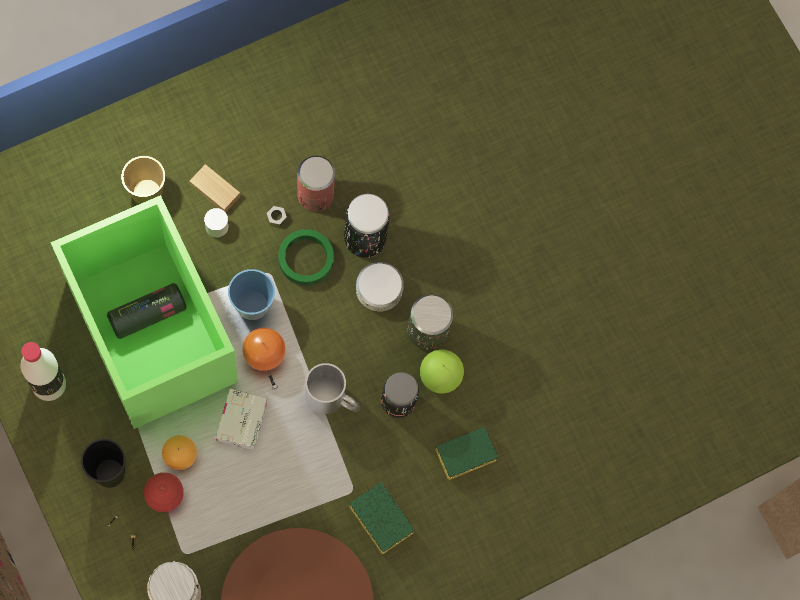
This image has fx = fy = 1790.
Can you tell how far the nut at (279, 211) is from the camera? 3.25 m
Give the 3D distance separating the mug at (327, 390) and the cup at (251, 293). 0.22 m
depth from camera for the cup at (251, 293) 3.21 m
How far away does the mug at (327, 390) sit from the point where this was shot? 3.17 m
